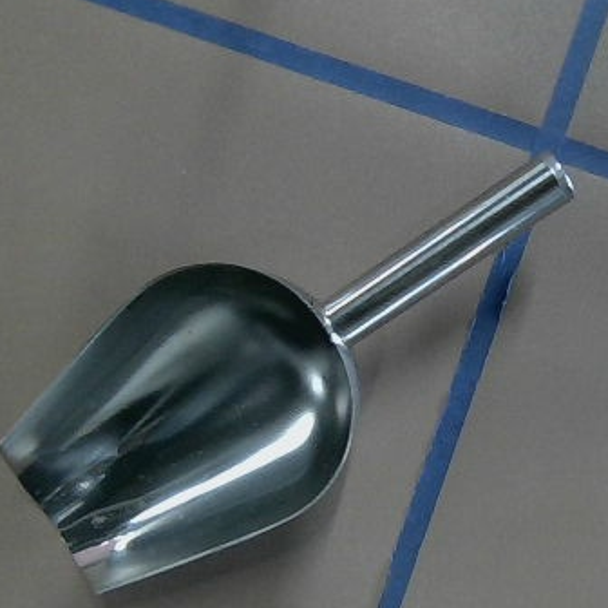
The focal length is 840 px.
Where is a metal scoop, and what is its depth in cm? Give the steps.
Pixel: (192, 429)
Endpoints: (51, 517), (560, 169)
Size in pixels = √((560 − 51)² + (517 − 169)²) = 617 px
Real size ≈ 22.8 cm
Depth = focal length × real size / size in pixels = 840 × 22.8 / 617 = 31.0 cm
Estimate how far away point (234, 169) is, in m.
0.329
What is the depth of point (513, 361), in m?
0.333
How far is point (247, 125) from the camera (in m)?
0.328
